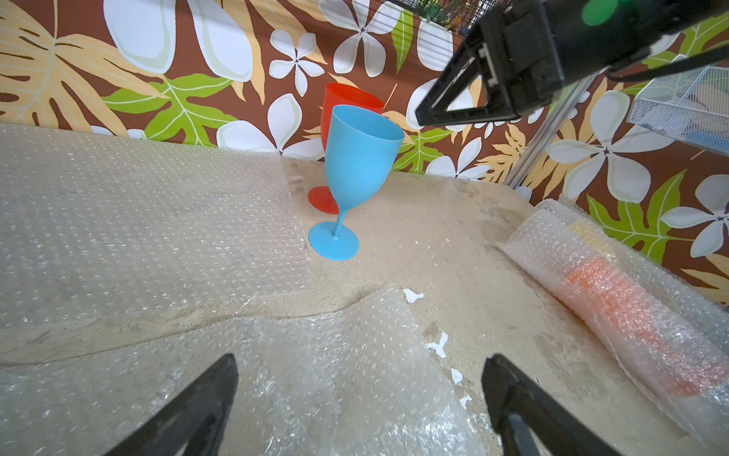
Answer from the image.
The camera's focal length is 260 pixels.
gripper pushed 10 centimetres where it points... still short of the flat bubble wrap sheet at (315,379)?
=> no
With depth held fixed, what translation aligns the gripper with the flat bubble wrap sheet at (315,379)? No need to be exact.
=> 4 centimetres to the left; 13 centimetres down
